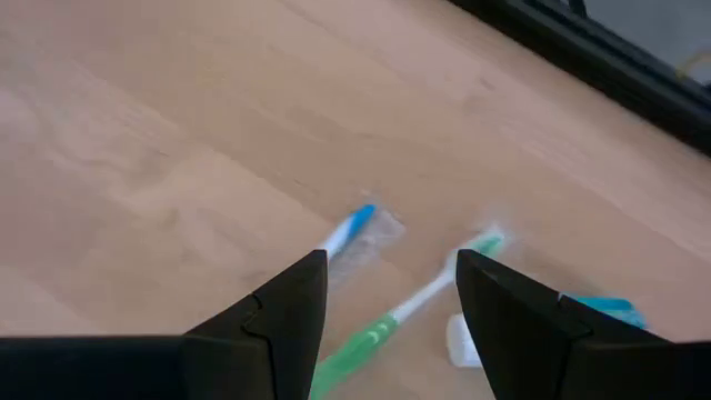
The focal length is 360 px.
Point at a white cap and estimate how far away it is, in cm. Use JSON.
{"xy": [464, 359], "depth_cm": 16.9}
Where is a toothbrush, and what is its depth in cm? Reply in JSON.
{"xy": [349, 359], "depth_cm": 16.3}
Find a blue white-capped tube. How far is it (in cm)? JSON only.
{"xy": [353, 223], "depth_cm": 17.4}
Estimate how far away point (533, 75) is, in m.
0.21
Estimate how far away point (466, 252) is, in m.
0.10
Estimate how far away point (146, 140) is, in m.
0.18
